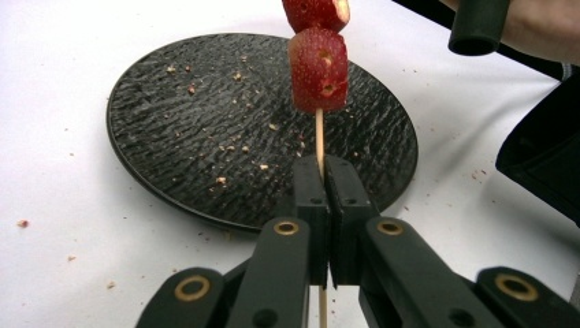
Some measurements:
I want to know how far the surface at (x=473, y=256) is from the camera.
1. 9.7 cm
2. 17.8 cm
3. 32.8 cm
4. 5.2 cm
2
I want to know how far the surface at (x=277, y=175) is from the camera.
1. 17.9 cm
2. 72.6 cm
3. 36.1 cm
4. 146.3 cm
1
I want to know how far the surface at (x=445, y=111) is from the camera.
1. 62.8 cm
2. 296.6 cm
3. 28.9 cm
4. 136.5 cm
3
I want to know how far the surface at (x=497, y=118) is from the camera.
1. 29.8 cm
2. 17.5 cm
1
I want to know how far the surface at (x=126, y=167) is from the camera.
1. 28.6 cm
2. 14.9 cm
2
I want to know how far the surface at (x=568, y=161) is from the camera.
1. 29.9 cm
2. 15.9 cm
2
